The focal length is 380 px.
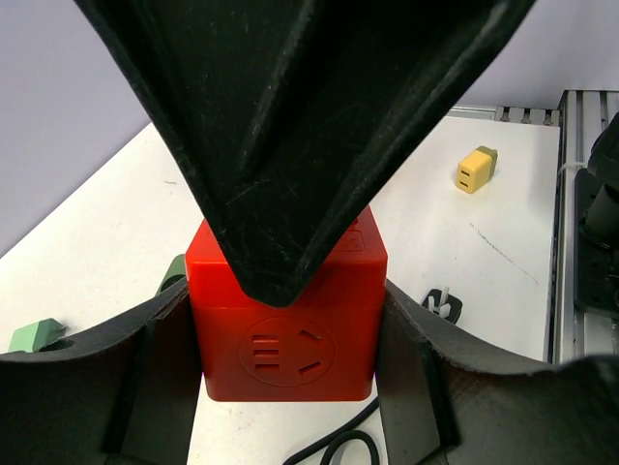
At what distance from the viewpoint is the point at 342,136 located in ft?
0.218

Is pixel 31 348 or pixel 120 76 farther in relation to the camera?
pixel 120 76

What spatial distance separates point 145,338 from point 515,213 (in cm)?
46.2

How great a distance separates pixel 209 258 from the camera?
0.344 ft

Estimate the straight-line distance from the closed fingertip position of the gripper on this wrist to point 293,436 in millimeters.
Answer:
238

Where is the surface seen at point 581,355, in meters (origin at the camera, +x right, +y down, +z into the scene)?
(0.241, 0.105, 0.329)

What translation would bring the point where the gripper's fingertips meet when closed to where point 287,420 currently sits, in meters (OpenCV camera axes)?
(-0.012, 0.149, 0.188)

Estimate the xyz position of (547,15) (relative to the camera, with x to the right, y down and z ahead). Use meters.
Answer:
(0.329, -0.301, 0.514)

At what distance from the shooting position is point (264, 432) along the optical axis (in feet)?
1.098

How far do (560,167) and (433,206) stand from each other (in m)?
0.181

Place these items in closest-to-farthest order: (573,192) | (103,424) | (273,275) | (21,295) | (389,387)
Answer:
(103,424)
(273,275)
(389,387)
(573,192)
(21,295)

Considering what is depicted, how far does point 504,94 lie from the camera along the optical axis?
2.003ft

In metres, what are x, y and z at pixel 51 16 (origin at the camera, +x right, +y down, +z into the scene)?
(-0.375, -0.318, 0.548)

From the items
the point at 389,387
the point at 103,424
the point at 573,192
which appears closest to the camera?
the point at 103,424

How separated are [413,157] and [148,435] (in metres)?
0.518

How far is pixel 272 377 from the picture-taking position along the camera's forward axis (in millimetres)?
121

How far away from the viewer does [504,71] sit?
585mm

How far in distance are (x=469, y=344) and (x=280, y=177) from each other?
0.175 feet

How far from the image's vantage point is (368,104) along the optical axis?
2.46 inches

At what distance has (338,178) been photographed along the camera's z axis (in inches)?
2.83

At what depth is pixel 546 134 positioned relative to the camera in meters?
0.525

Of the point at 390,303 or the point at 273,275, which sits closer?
the point at 273,275

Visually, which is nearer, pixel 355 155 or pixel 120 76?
pixel 355 155

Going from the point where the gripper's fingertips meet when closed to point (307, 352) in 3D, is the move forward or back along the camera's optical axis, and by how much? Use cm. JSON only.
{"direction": "back", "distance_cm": 3.4}

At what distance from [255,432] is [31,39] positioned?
601 mm

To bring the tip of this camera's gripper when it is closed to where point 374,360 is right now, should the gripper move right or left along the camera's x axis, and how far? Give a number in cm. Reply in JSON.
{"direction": "right", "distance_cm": 2.7}

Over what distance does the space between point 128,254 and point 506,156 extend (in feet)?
1.739
